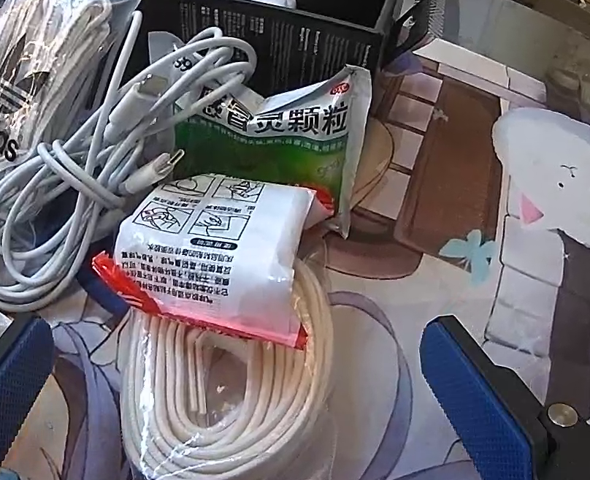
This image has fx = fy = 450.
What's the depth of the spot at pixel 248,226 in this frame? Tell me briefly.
Somewhere near 0.118m.
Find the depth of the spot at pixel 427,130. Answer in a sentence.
That's 0.215m.
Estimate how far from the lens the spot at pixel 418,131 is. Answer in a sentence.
The camera is 0.214m from the spot at pixel 418,131.
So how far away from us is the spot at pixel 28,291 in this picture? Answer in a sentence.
It's roughly 0.130m from the lens.
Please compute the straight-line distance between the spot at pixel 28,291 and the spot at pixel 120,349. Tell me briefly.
0.037m or so.
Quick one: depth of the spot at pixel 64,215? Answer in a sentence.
It's about 0.139m away.
